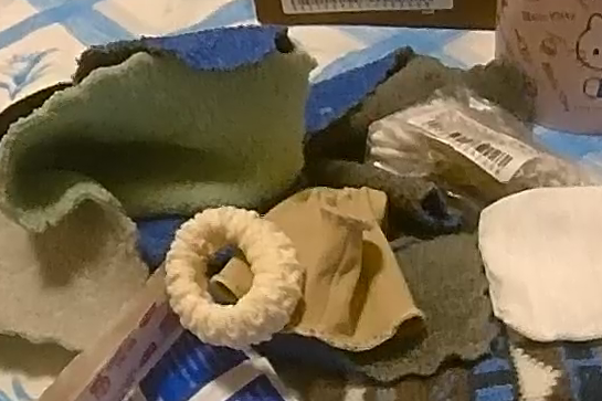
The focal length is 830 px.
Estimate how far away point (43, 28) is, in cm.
52.5
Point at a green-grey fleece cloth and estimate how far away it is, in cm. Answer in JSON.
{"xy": [185, 123], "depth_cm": 30.0}
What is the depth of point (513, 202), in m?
0.304
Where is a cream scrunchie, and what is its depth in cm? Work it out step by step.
Pixel: (221, 228)
Edges: (201, 340), (261, 218)
Size in pixels = sqrt((261 - 201)^2 + (340 - 218)^2) = 136 px
Actual size: about 4.5 cm
Depth = focal length * actual size / size in pixels = 830 * 4.5 / 136 = 27.5 cm
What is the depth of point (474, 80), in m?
0.394
